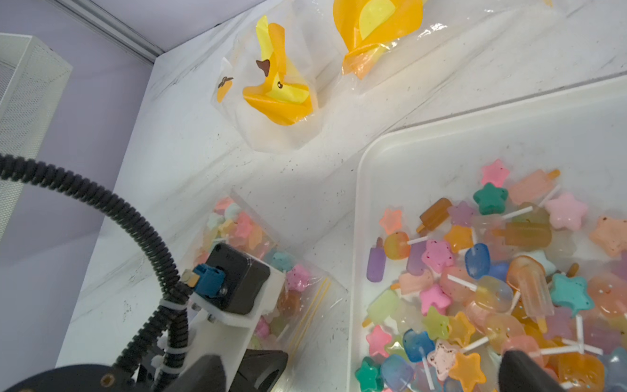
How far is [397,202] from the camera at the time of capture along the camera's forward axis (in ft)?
0.898

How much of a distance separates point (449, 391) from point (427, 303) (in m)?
0.053

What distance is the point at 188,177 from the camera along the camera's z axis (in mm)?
506

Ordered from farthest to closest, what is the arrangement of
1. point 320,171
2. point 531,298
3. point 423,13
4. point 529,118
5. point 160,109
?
point 160,109, point 320,171, point 423,13, point 529,118, point 531,298

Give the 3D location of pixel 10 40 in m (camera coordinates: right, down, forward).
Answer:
(-0.411, -0.199, 0.491)

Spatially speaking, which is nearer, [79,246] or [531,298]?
[531,298]

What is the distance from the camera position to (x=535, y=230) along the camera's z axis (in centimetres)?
19.2

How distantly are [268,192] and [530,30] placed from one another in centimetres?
30.4

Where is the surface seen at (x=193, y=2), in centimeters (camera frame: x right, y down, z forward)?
(-21.4, -33.0, 60.7)

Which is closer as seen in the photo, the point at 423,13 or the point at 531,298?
the point at 531,298

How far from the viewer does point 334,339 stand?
278 mm

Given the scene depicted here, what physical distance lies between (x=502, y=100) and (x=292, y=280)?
0.786ft

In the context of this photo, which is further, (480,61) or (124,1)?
(124,1)

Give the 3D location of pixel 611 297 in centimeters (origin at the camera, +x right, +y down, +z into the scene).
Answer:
(17.0, 5.4, 16.0)

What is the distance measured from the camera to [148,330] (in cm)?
16.7

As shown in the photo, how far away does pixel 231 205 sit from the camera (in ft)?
1.373

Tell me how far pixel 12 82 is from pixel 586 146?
64.7cm

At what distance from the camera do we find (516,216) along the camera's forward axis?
20.4cm

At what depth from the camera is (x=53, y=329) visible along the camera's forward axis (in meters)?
0.620

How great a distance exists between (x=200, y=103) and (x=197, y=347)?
440 millimetres

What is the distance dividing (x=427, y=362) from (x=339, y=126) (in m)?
0.229

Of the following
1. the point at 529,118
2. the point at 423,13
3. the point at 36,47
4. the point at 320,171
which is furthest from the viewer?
the point at 36,47

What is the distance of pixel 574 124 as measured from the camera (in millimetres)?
203
